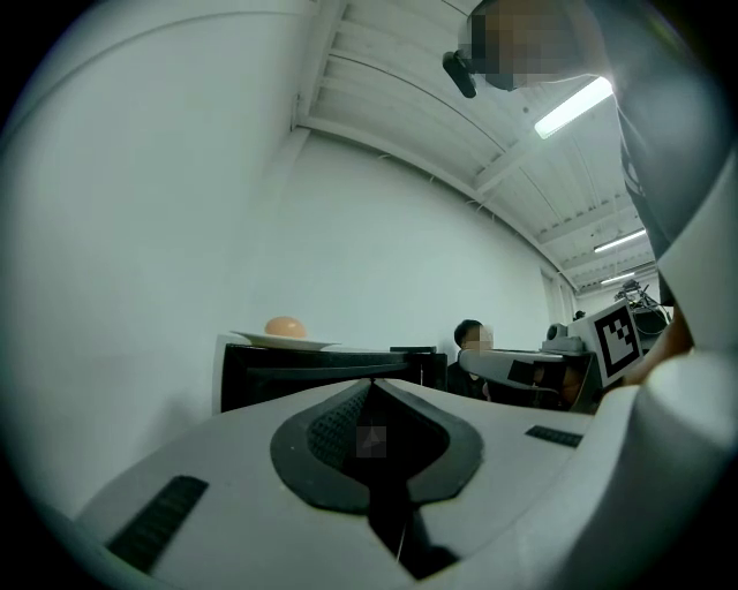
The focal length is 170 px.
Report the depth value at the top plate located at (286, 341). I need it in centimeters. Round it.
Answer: 16
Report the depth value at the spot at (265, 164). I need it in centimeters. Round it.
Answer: 85
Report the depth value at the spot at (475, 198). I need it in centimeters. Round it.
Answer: 163
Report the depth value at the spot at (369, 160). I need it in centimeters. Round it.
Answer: 132
